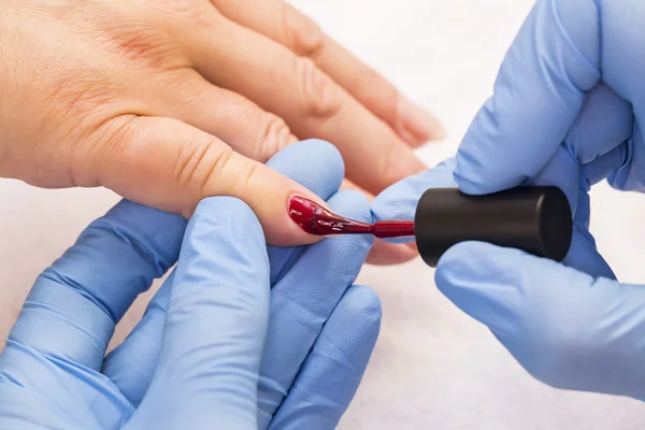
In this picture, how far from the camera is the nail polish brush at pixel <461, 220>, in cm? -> 22.0
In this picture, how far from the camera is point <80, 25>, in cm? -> 26.8
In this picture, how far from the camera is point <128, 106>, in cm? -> 26.3
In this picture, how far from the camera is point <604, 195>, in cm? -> 30.5
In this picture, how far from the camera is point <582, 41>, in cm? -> 22.2
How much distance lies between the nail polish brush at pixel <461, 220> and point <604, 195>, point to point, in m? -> 0.101
